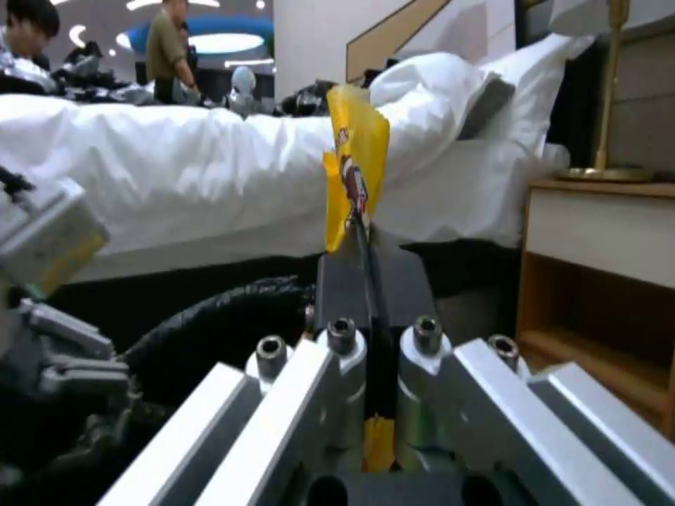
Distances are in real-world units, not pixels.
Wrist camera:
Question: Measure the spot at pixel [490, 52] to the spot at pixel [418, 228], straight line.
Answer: About 79.7 centimeters.

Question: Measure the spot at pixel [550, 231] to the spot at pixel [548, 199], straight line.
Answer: About 6.4 centimeters.

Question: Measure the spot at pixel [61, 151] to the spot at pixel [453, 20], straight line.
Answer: About 145.8 centimeters.

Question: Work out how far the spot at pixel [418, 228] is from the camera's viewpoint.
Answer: About 84.8 centimeters from the camera.

